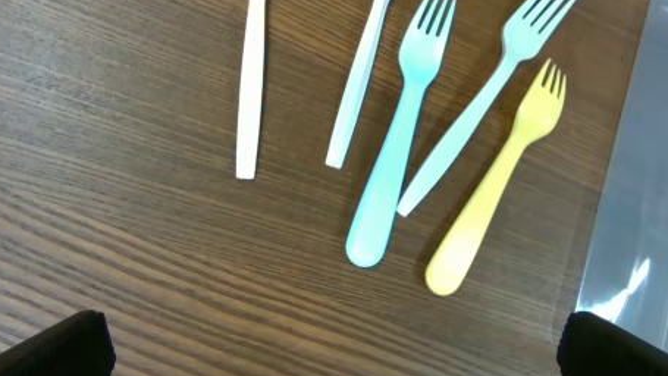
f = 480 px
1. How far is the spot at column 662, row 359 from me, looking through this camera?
About 71 millimeters
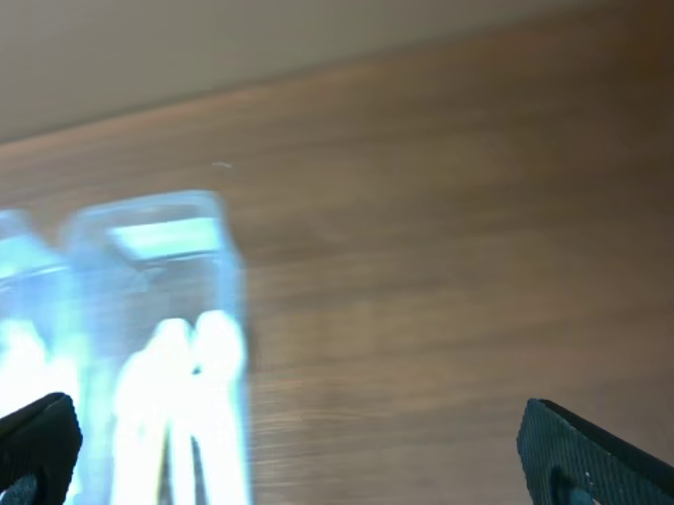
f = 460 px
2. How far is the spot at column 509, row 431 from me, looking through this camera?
About 366 millimeters
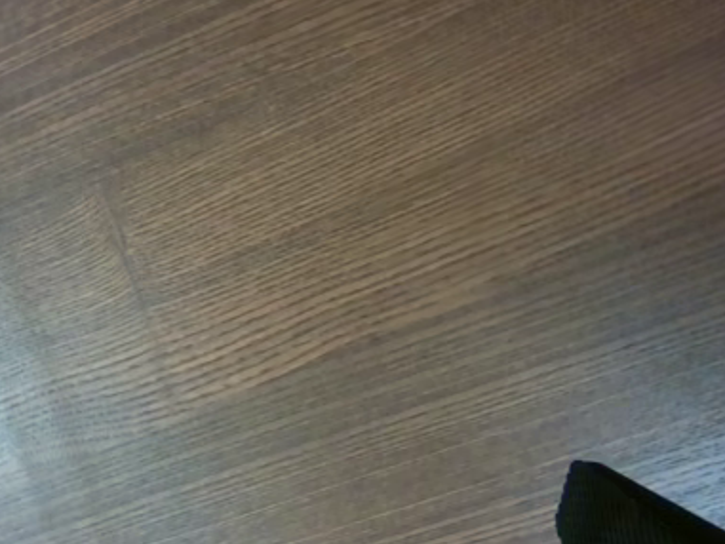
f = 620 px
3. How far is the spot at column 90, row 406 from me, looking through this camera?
About 241 millimeters
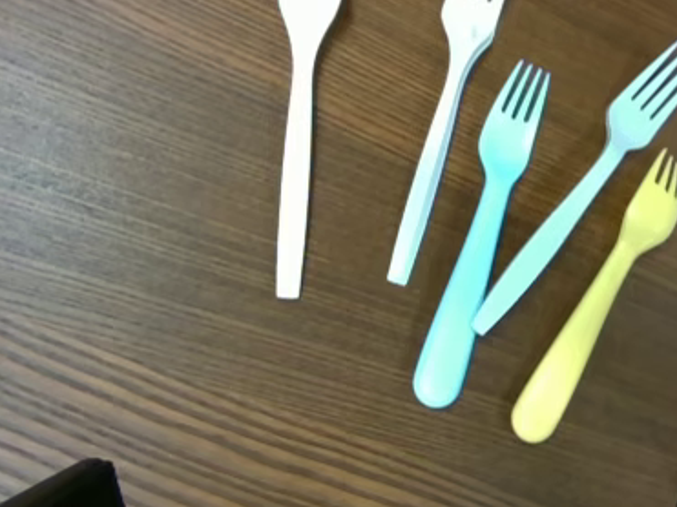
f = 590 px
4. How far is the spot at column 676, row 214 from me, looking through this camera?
About 273 millimeters
